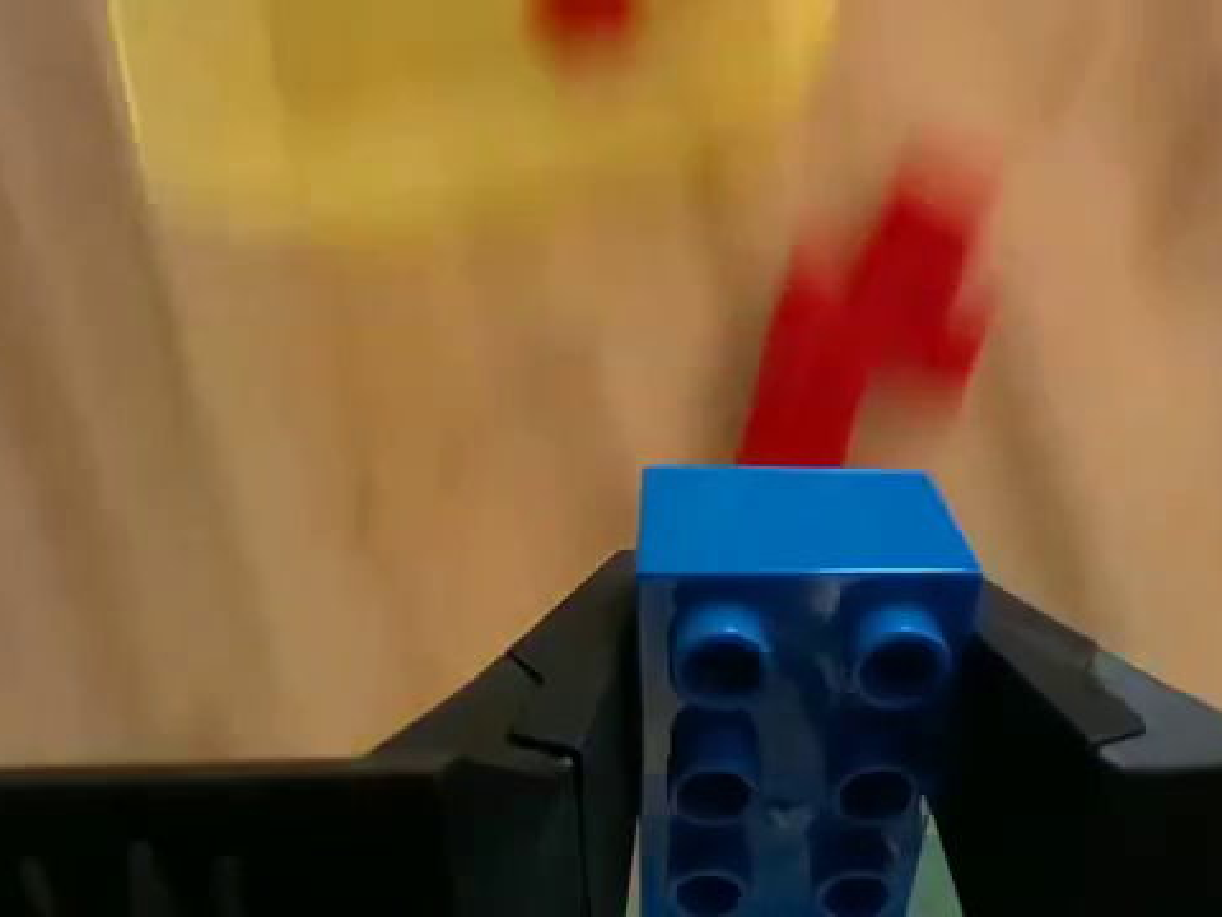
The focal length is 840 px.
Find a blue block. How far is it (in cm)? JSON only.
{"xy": [810, 582], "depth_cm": 7.5}
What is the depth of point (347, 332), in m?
0.268
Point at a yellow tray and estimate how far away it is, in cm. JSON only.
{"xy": [342, 115], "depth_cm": 26.4}
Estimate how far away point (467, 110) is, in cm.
26.2
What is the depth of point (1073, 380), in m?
0.258
